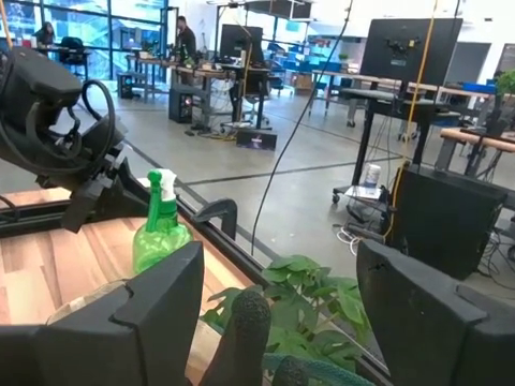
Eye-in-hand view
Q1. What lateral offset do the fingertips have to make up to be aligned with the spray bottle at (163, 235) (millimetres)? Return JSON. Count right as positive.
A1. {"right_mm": -119}

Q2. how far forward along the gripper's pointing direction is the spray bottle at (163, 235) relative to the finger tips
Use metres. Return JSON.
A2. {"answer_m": 0.290}

